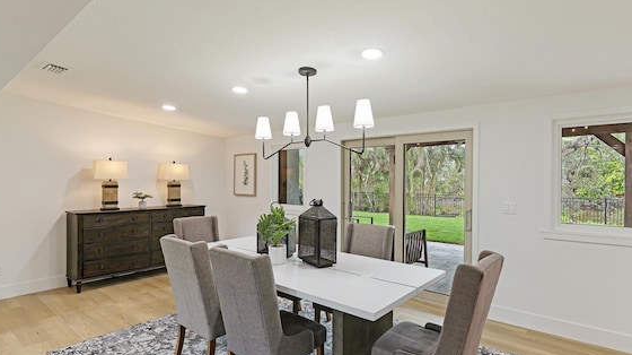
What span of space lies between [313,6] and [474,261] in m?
3.09

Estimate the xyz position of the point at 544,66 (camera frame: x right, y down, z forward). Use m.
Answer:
(1.64, -0.80, 2.35)

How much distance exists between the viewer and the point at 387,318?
2.38 metres

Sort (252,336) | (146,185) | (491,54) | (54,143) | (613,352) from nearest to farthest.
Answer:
(252,336) → (491,54) → (613,352) → (54,143) → (146,185)

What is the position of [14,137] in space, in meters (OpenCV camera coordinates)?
(-3.48, -0.46, 4.01)

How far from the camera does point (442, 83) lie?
2807 millimetres

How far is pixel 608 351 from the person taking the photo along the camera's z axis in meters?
2.74

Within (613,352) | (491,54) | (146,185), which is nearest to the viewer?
(491,54)

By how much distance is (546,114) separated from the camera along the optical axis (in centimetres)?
313

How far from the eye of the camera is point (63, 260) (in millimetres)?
4366

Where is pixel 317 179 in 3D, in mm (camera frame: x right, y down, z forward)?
(33, 27, 4912)

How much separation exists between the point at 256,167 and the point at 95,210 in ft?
7.85

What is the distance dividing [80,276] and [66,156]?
1522mm

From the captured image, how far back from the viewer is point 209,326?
216 cm

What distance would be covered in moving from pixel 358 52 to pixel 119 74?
2022 millimetres

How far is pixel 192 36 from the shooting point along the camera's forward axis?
81.9 inches

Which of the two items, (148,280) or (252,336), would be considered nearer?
(252,336)

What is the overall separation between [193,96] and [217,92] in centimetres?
36

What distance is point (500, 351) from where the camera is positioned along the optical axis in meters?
2.73

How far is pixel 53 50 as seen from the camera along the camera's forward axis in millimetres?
2408

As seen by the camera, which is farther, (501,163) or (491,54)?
(501,163)

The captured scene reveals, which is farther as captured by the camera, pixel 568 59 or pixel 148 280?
pixel 148 280

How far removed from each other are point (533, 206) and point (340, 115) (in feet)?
7.59
